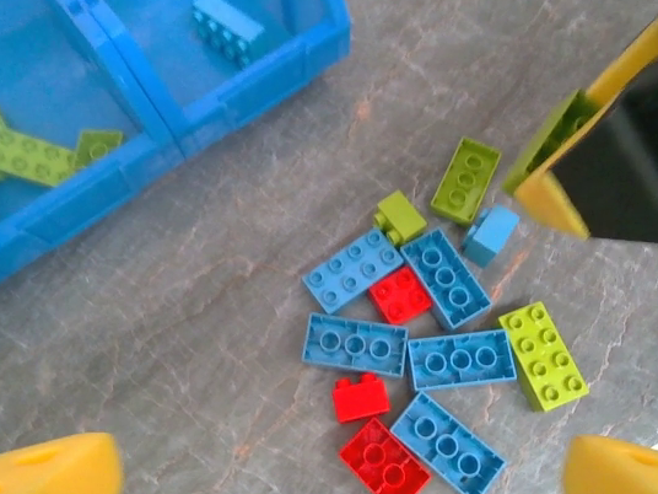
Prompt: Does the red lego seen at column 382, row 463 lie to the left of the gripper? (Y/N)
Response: N

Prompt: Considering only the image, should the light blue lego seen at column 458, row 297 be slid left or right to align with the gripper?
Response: left

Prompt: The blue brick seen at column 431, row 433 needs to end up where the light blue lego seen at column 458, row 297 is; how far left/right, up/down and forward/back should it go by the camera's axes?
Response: right: 0.02 meters, then up: 0.08 meters, then forward: 0.03 meters

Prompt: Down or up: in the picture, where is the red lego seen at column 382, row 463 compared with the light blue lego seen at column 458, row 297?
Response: down

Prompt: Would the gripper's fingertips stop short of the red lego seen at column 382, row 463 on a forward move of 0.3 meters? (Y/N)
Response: N

